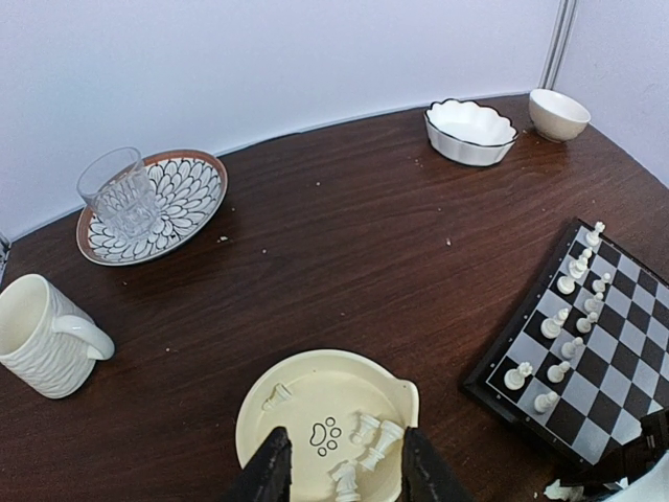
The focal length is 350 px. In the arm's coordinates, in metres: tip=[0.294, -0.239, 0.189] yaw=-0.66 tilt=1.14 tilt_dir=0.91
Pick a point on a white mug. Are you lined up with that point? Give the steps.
White mug: pixel (52, 344)
Spot straight below the gripper: (346, 484)
Gap right in the image ≈ -0.256 m
Gap up in the image ≈ 0.071 m
Image right, in the arm's axes = (cos(yaw), sin(yaw)) = (cos(-0.66), sin(-0.66)) = (0.790, -0.613)
Image up, in the arm's axes = (-sin(yaw), cos(yaw)) = (0.613, 0.790)
Move = gap right × image right + gap up × image up = -0.256 × (0.790, -0.613) + 0.071 × (0.613, 0.790) = (-0.159, 0.213) m
Target = tip + move = (0.294, -0.239) + (-0.159, 0.213) = (0.135, -0.026) m
Distance to move = √((-0.159)² + 0.213²) = 0.266 m
Lined up (within 0.02 m)? 0.266 ≥ 0.02, so no
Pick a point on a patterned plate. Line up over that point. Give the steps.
Patterned plate: pixel (189, 178)
Spot straight below the gripper: (346, 484)
Gap right in the image ≈ -0.214 m
Gap up in the image ≈ 0.348 m
Image right, in the arm's axes = (cos(yaw), sin(yaw)) = (cos(-0.66), sin(-0.66)) = (0.790, -0.613)
Image up, in the arm's axes = (-sin(yaw), cos(yaw)) = (0.613, 0.790)
Move = gap right × image right + gap up × image up = -0.214 × (0.790, -0.613) + 0.348 × (0.613, 0.790) = (0.044, 0.406) m
Target = tip + move = (0.294, -0.239) + (0.044, 0.406) = (0.338, 0.167) m
Distance to move = √(0.044² + 0.406²) = 0.408 m
Already lined up (within 0.02 m)? 0.408 ≥ 0.02, so no
